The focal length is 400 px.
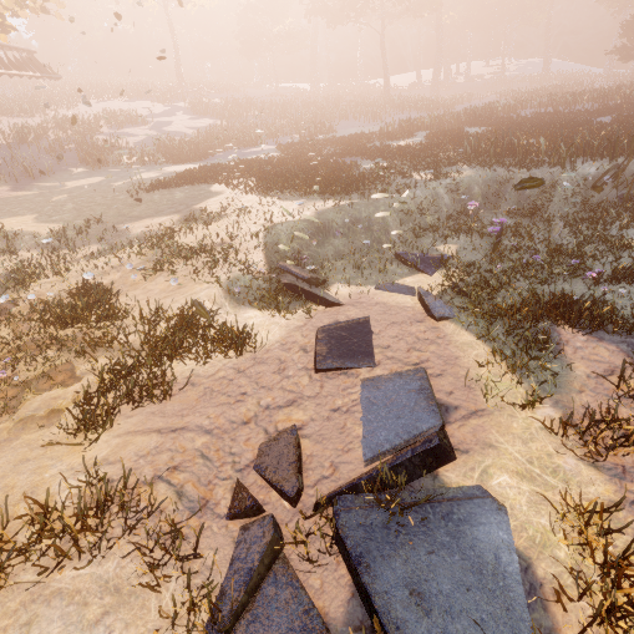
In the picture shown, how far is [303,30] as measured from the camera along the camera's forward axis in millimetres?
53529

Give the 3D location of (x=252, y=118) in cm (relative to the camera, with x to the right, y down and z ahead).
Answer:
(-658, -2047, 4038)

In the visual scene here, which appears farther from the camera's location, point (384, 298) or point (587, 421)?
point (384, 298)

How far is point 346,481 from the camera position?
507cm

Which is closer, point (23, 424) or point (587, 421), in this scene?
point (587, 421)

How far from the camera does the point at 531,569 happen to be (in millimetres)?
3881

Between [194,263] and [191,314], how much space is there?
212cm

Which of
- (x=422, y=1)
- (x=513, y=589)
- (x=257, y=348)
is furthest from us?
(x=422, y=1)

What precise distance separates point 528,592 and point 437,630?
0.98 metres

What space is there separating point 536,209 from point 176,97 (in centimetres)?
4784

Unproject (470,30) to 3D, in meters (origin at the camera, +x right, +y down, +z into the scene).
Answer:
(29.50, -55.25, 71.57)

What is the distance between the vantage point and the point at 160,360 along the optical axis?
7.53 m

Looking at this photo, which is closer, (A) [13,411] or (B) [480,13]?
(A) [13,411]

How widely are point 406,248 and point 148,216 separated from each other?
1060cm

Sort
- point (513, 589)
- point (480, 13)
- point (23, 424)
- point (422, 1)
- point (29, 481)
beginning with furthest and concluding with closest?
1. point (480, 13)
2. point (422, 1)
3. point (23, 424)
4. point (29, 481)
5. point (513, 589)

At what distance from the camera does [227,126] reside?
125 ft

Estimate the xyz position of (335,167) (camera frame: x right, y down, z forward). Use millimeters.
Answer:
(853, -6630, 17174)

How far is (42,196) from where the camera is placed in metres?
21.5

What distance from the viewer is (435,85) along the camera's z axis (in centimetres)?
5360

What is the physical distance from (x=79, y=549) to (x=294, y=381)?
348 centimetres

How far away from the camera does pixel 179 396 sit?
7.00 m

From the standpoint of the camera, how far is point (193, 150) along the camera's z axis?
32.0 metres

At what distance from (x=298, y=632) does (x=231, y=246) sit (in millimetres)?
8747
